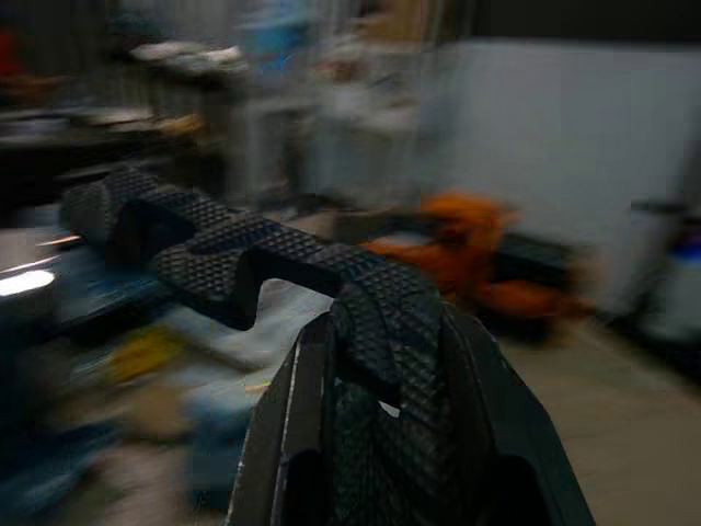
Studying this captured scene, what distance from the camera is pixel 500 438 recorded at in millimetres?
63

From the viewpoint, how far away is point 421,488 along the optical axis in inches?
2.81

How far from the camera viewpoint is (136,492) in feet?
0.717

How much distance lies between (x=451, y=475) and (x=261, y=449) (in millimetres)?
31

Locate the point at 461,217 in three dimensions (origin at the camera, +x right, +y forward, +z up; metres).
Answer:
(0.094, 0.377, 0.035)

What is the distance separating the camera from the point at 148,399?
267mm

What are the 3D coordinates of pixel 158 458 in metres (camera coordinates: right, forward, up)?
(-0.102, 0.236, -0.106)

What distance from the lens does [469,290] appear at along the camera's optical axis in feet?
1.191

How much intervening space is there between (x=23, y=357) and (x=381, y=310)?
17.8 centimetres

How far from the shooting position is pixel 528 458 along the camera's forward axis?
61 millimetres

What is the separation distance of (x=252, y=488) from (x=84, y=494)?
0.208 metres

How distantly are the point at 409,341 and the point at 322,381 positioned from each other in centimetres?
2.1

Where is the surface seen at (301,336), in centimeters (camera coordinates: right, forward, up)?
(-0.9, 8.5, -1.5)

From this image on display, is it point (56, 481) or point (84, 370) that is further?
point (84, 370)

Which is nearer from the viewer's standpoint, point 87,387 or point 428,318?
point 428,318

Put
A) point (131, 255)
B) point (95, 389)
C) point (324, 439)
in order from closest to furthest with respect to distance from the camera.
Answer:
point (324, 439) → point (131, 255) → point (95, 389)

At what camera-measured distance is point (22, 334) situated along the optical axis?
0.193 m

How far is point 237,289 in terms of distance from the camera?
105 mm

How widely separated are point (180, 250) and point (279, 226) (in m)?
0.026

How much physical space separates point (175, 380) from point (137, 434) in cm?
4.6

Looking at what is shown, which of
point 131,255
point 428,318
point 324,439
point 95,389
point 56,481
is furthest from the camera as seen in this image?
point 95,389

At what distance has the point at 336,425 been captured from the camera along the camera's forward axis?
7.9cm
